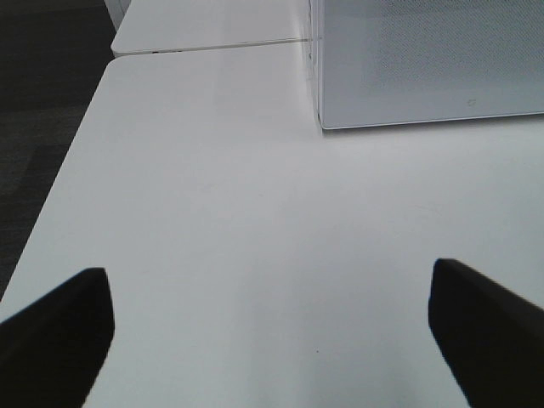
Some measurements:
Can you tell how far the point at 405,297 is from the camera (cm)? -> 38.4
Can you tell how far the point at 210,38 is from the camera (cm)? -> 73.1
Work out which of the point at 496,293 and the point at 308,334 is closer to the camera. -> point at 496,293
Using depth, how far is the point at 79,92 from the point at 161,303 (cm)? -> 176.4
Camera distance of the point at 70,317 (cm)? -> 9.8
what depth is the point at 161,303 at
[cm] -> 40.2
So how far away from us is the point at 79,92 in this picture (cm)? -> 190.3
Distance of the point at 496,293 relative to the point at 308,334 (cm)? -> 29.2
